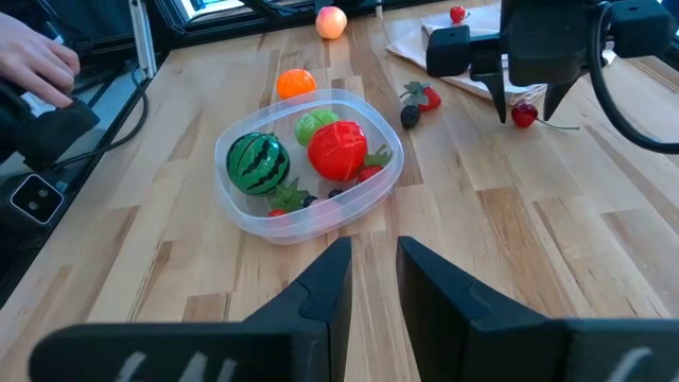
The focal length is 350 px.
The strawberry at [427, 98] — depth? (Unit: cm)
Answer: 39.3 cm
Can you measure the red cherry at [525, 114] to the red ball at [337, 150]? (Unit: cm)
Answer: 20.5 cm
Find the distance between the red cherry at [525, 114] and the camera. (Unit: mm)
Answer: 355 mm
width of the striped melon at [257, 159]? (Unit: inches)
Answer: 2.3 in
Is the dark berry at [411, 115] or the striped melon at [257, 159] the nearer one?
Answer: the striped melon
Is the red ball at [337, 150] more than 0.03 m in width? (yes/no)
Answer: yes
